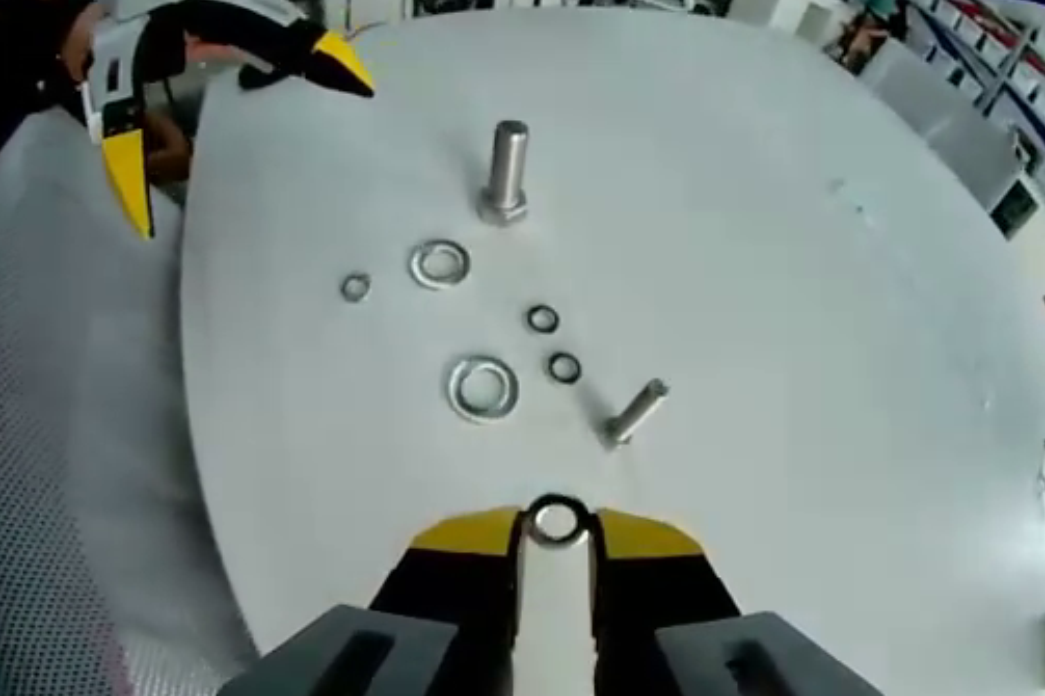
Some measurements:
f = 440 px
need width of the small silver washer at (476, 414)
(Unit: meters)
Approx. 0.035 meters.
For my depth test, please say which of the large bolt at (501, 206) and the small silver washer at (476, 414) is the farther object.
The large bolt.
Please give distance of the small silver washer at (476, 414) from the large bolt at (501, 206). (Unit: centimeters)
Approx. 12.9 centimeters.
